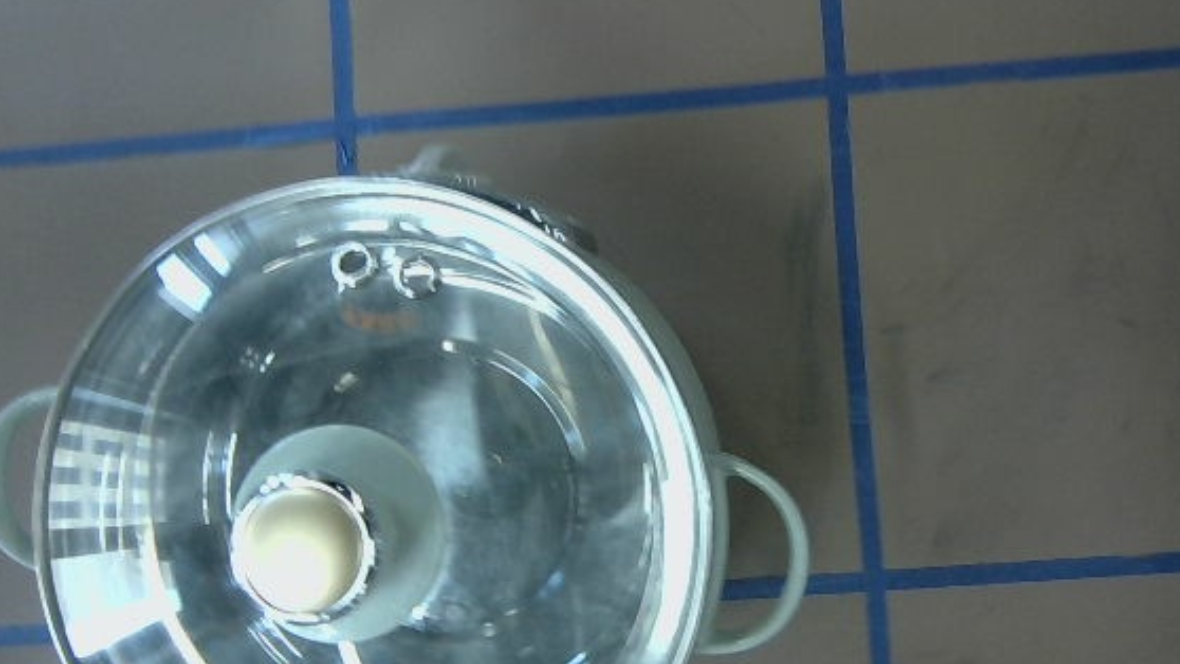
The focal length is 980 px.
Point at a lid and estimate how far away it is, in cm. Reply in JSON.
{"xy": [373, 462], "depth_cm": 30.8}
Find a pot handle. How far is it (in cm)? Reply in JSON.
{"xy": [739, 641], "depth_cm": 46.4}
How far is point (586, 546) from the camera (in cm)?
36.6
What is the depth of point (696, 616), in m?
0.342
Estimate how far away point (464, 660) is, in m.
0.370
